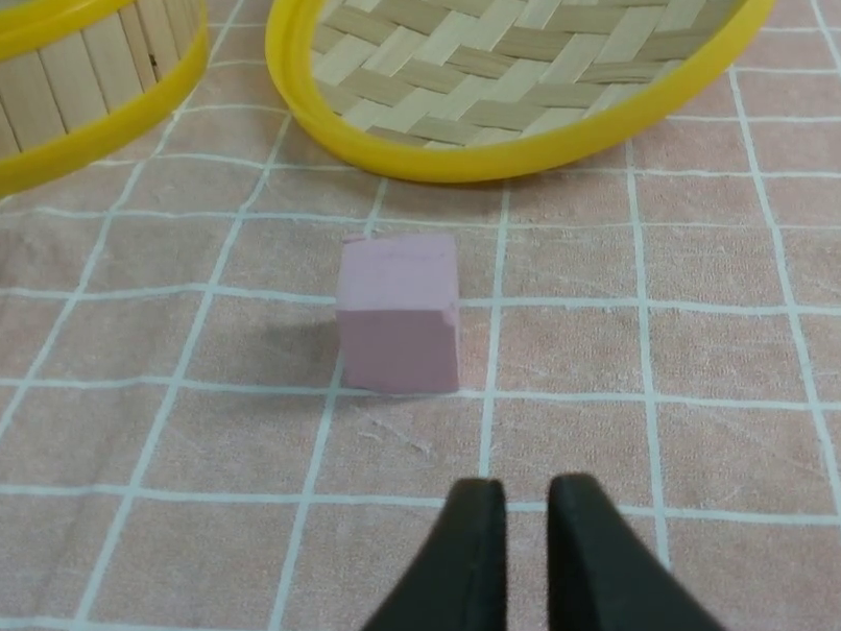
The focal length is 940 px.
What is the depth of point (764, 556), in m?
0.25
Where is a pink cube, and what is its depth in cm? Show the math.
Location: (400, 312)
Edges: (395, 236), (400, 393)
Apparent size = √((400 − 395)² + (393 − 236)²) = 157 px
Actual size ≈ 4.8 cm
Depth = focal length × actual size / apparent size = 940 × 4.8 / 157 = 28.7 cm
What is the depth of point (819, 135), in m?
0.39
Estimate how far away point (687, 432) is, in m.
0.28
